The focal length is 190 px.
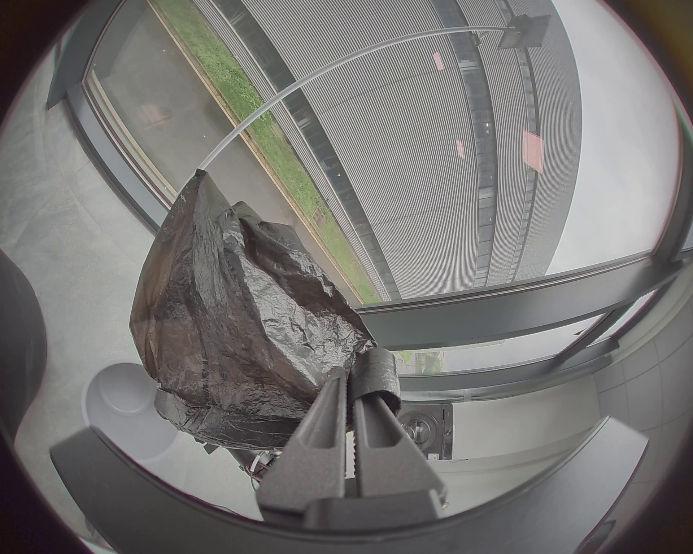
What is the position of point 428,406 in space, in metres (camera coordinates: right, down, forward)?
(0.901, 1.417, 1.711)

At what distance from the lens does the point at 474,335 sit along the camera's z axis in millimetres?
534

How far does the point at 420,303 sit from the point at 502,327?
0.31m

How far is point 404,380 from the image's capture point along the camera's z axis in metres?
1.83

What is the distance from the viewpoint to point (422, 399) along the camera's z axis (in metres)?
1.83

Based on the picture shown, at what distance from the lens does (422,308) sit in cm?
65.0

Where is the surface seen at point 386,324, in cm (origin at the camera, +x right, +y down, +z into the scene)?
(14.8, 17.5, 67.6)

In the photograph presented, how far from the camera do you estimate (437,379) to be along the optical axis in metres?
1.76

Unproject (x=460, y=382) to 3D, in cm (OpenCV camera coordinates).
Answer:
(124.7, 115.9, 170.1)

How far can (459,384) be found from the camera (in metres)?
1.70

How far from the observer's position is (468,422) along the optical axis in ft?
4.95

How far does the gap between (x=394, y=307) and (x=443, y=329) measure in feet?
0.65

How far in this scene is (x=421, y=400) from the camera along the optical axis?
1.84m

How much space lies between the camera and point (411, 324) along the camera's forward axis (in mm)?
636
